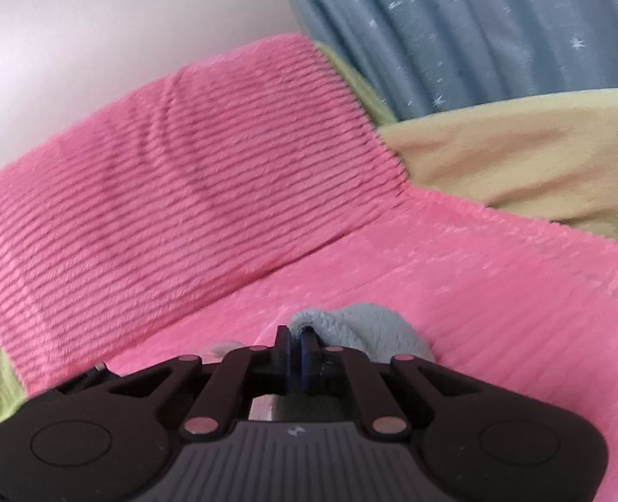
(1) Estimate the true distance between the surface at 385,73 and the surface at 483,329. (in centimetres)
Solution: 59.4
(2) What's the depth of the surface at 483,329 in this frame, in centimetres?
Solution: 23.3
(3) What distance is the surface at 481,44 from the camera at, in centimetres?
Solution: 49.0
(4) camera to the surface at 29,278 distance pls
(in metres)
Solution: 0.395
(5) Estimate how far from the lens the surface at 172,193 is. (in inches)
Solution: 18.9
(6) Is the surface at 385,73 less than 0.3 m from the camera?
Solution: no
